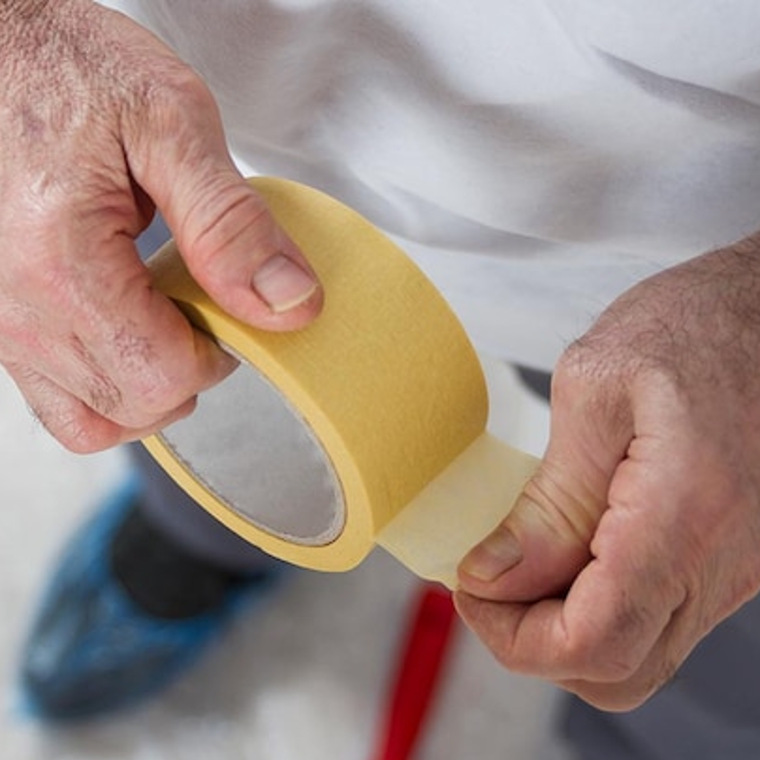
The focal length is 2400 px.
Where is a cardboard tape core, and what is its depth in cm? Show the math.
Location: (260, 459)
Opposite edges: (200, 397), (335, 535)
Size in the image = sqrt((335 - 200)^2 + (535 - 397)^2) = 193 px
Physical size: about 5.4 cm
Depth = focal length * physical size / size in the image = 2400 * 5.4 / 193 = 67.2 cm
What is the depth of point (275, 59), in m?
0.69
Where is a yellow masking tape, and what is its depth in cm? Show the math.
Location: (345, 411)
Opposite edges: (254, 181), (446, 584)
Size in the image = sqrt((446 - 254)^2 + (584 - 181)^2) = 446 px
Physical size: about 12.1 cm
Depth = focal length * physical size / size in the image = 2400 * 12.1 / 446 = 65.1 cm
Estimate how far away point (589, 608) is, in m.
0.61
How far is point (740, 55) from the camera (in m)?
0.64
